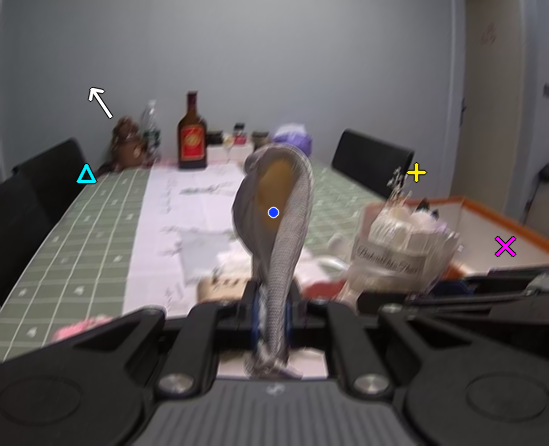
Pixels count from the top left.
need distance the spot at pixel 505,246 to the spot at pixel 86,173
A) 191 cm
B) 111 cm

B

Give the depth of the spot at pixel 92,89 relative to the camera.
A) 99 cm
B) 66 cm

A

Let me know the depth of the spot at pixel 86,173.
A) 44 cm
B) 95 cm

B

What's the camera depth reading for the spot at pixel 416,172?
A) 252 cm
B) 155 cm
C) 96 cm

B

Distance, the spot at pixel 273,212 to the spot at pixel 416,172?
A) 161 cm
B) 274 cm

A

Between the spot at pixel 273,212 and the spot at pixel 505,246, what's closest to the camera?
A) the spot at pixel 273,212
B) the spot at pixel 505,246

A

